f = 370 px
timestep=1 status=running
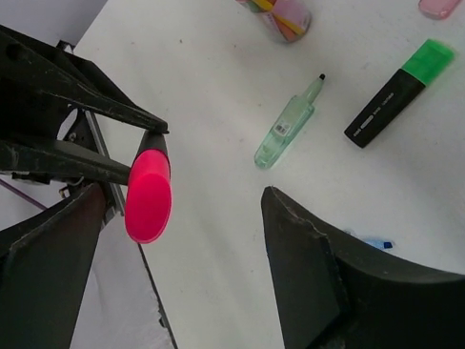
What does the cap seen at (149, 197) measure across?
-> 0.6 in
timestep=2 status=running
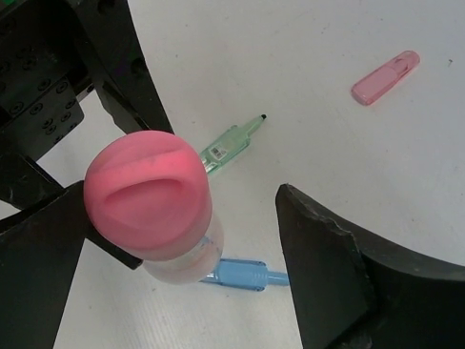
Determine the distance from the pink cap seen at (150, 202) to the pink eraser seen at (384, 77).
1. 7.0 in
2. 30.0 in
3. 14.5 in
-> 3. 14.5 in
